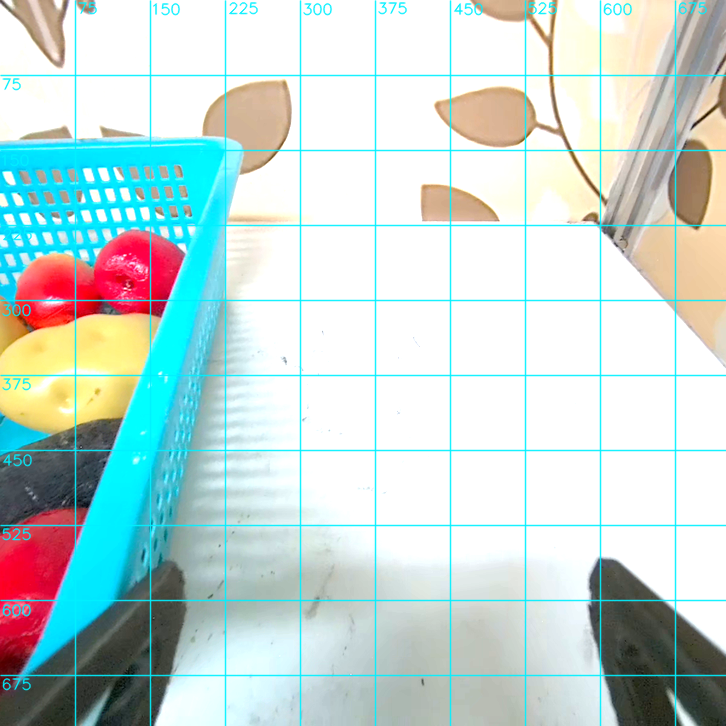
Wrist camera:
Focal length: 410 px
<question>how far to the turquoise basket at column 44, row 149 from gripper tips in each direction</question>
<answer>Left 24.1 cm, then up 7.8 cm, then forward 26.1 cm.</answer>
